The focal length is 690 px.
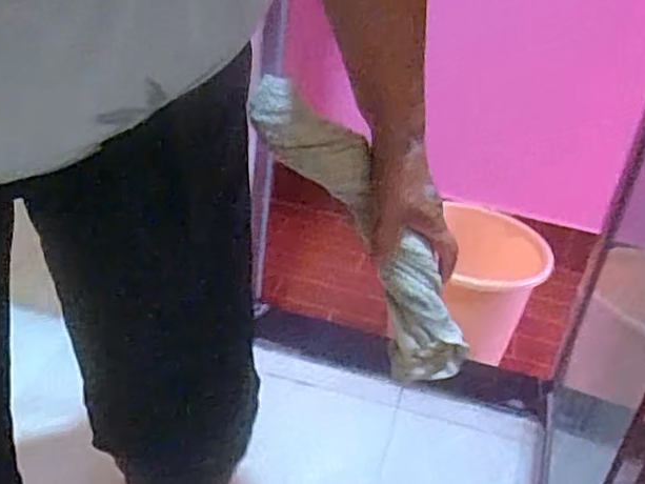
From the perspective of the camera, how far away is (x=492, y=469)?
111.8 centimetres

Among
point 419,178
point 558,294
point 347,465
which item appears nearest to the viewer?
point 419,178

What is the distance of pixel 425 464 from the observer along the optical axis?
1127 mm

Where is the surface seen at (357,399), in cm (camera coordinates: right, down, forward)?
(6.1, 27.5, 121.0)

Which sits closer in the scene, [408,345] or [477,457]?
[408,345]

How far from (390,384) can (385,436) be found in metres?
0.100

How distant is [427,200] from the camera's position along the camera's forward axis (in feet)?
1.861

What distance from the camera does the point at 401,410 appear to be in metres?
1.201

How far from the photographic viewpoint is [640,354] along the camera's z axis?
1.107 metres

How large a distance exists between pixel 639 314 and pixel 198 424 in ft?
2.703

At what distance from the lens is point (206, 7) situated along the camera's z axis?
0.875 feet

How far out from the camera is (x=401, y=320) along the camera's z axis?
60.4cm

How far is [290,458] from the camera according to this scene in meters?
1.068

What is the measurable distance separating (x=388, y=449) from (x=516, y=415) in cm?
23.4

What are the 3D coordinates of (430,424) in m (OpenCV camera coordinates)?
(0.187, 0.314, 1.191)

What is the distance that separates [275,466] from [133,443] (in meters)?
0.492

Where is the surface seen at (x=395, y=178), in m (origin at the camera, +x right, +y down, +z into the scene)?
(0.059, -0.052, 0.565)

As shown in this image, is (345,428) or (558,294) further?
(558,294)

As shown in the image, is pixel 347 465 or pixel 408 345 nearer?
pixel 408 345

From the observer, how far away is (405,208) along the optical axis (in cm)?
56.2

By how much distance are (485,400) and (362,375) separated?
8.93 inches

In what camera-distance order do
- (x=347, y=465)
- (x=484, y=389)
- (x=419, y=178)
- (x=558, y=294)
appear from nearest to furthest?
(x=419, y=178) → (x=347, y=465) → (x=484, y=389) → (x=558, y=294)

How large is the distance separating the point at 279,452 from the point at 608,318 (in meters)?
0.605
